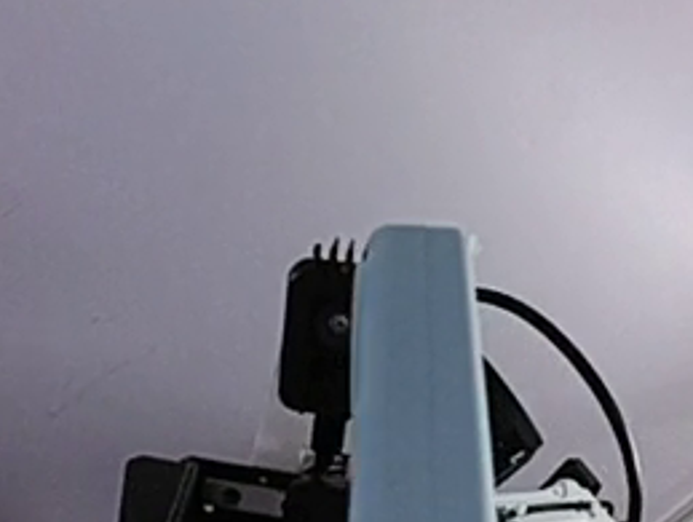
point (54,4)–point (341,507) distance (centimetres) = 50
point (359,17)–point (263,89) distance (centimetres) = 9
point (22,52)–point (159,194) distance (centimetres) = 15
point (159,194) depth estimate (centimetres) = 69
